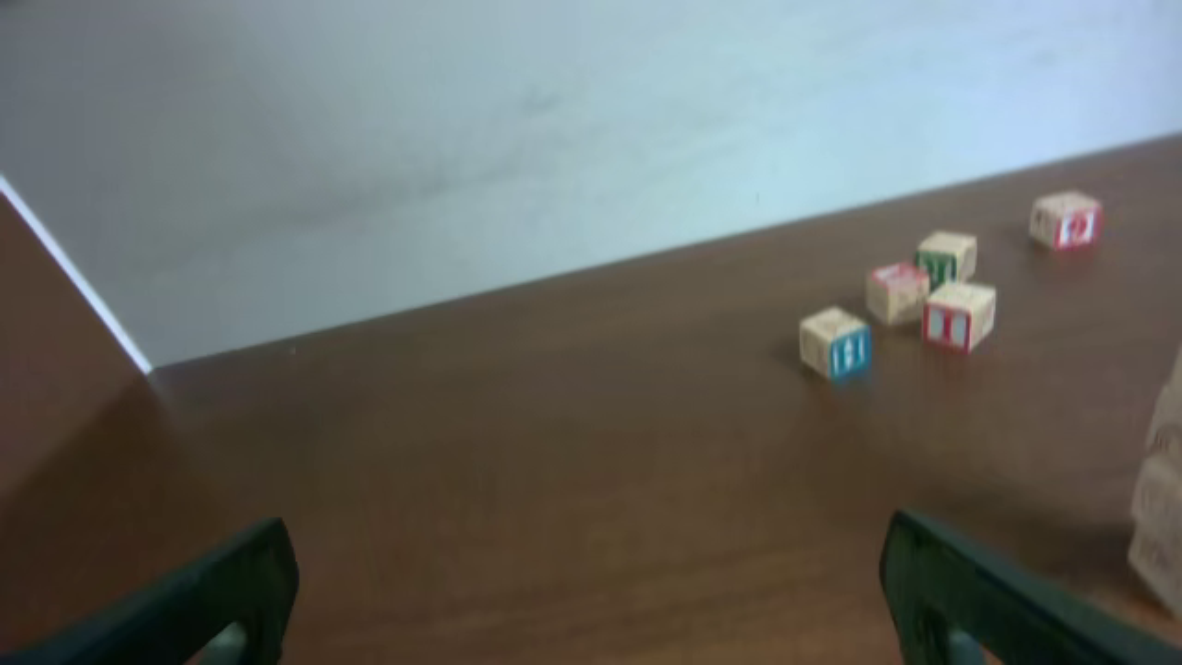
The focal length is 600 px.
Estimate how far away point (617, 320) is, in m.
0.523
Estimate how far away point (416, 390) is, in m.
0.503
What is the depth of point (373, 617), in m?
0.312
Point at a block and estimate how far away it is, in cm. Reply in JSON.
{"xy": [835, 333], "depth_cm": 37.6}
